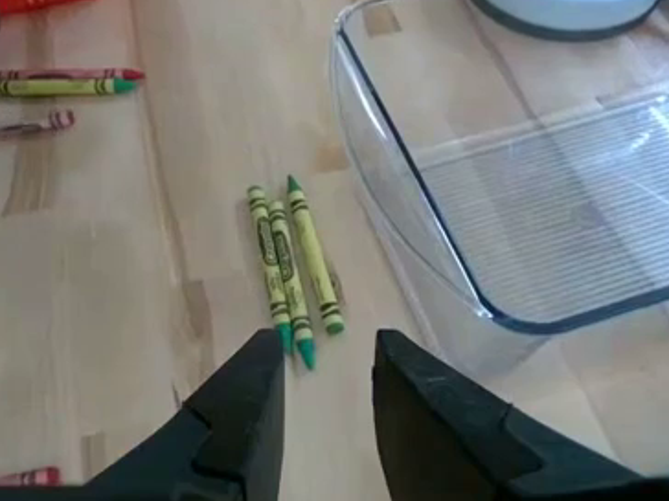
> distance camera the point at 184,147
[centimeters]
The point at 184,147 sits about 34 cm away.
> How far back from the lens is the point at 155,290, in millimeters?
It's about 289 mm away.
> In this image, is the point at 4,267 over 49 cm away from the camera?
no
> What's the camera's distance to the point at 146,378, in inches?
It's roughly 11 in from the lens.
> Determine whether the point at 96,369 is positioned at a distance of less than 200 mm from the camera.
no
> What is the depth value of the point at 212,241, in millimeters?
Close to 305 mm.
